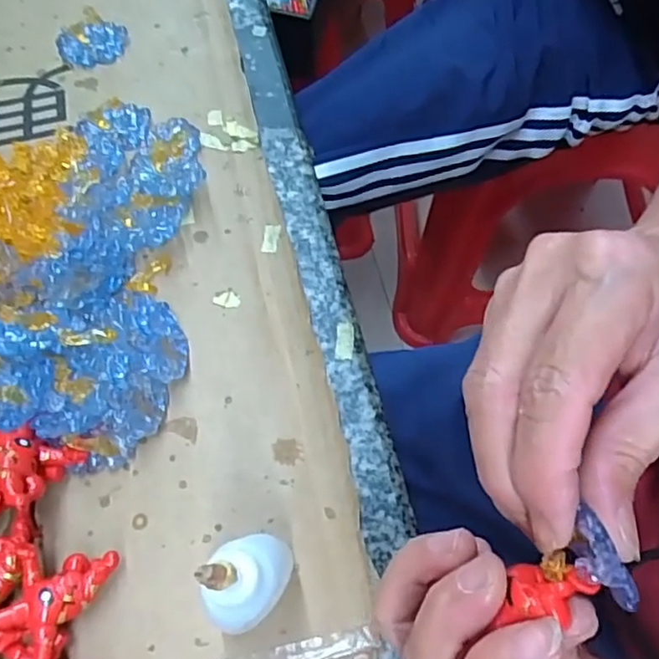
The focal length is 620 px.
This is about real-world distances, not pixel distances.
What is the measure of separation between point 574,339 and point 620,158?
60.1 centimetres

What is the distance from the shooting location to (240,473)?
10.19 inches

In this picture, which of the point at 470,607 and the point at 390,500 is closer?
the point at 470,607

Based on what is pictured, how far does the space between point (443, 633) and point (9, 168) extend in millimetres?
289

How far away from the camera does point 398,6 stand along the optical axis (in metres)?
1.239

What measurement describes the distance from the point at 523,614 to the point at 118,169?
0.859ft

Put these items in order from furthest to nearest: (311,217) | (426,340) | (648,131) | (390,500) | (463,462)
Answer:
(426,340) > (648,131) > (463,462) > (311,217) > (390,500)

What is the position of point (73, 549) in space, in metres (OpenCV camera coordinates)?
(-0.103, 0.088, 0.249)

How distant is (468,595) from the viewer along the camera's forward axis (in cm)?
16.4

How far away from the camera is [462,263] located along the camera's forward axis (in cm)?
88.3

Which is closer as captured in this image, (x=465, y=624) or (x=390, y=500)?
(x=465, y=624)

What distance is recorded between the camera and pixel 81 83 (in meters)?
0.346

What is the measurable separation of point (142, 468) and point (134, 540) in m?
0.029

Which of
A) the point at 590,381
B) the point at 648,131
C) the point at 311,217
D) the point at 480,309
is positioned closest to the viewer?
the point at 590,381

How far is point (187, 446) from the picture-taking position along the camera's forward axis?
0.264 meters

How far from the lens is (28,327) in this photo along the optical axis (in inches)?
10.29

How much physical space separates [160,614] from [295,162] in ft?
0.730

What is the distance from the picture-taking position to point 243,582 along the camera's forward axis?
18.5 centimetres

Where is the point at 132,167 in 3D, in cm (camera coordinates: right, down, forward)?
(-9.7, -7.9, 30.2)

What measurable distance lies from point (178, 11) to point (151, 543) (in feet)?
0.974

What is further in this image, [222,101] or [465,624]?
[222,101]

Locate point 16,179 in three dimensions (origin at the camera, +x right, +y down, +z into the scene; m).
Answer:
(-0.155, -0.074, 0.305)

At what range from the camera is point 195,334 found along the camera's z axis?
0.282 m
